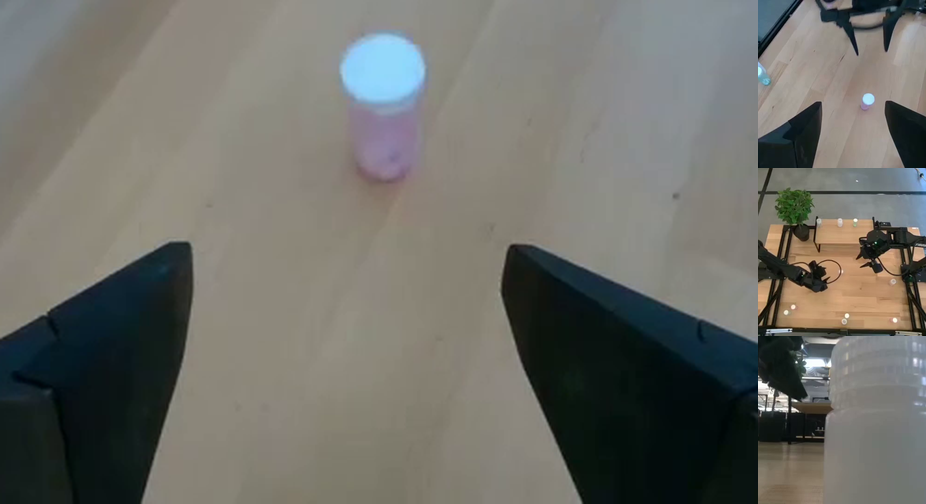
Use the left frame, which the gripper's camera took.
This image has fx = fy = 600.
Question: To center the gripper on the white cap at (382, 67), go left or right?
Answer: right

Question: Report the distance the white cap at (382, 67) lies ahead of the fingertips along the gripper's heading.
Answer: around 9.5 cm

